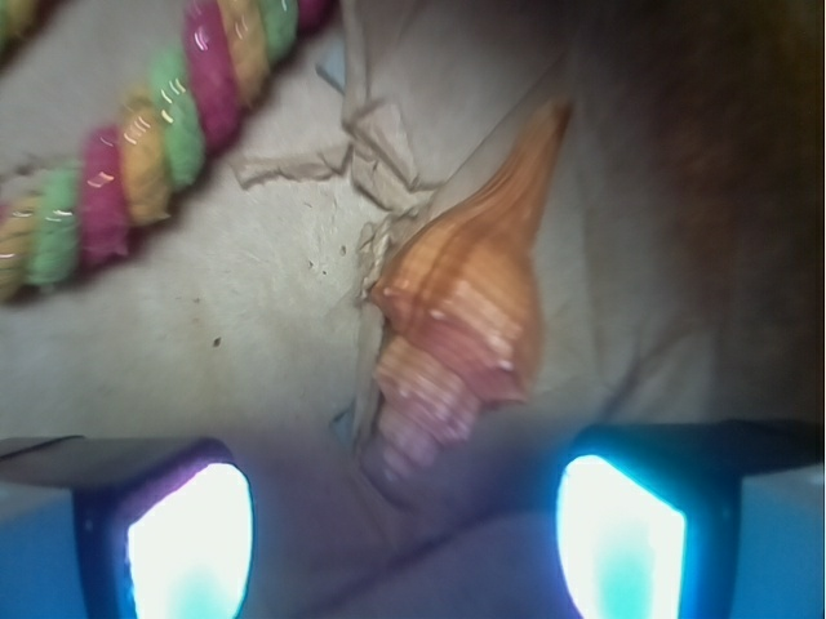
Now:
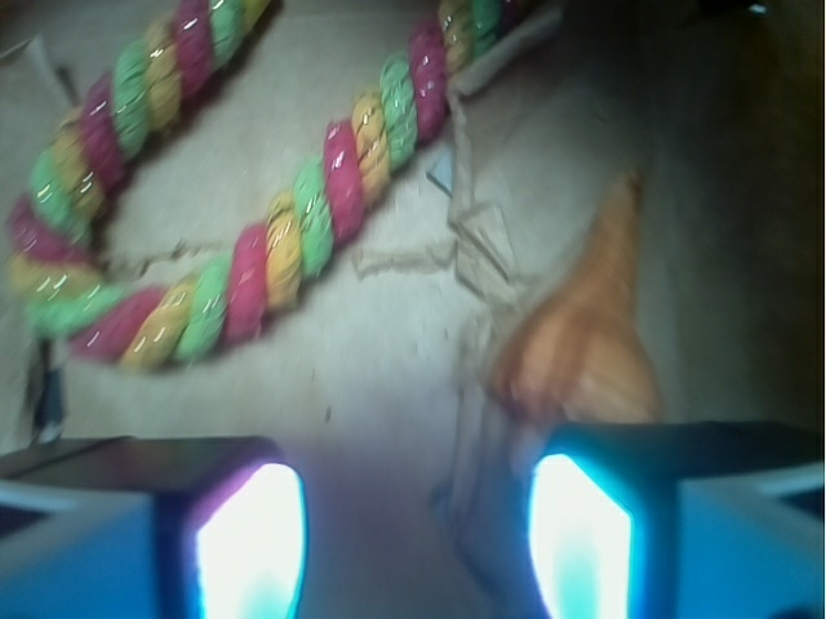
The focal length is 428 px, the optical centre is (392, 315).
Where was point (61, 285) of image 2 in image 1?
out of view
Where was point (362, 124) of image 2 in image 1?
[228, 0]
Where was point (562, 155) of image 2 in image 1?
[466, 48]
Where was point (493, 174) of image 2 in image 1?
[391, 67]
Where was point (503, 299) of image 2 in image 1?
[404, 208]
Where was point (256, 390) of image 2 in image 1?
[131, 318]
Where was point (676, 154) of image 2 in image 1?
[587, 50]
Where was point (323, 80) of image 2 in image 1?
out of view
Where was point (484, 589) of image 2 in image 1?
[393, 510]
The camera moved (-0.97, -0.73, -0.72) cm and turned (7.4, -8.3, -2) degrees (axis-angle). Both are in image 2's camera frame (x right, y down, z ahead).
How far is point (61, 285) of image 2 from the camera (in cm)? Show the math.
Same point in image 1: out of view, so can't triangulate
Depth ≈ 9.0 cm
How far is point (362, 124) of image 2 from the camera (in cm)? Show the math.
Same point in image 1: (228, 0)
Lens distortion: too large to triangulate
Depth ≈ 9.3 cm
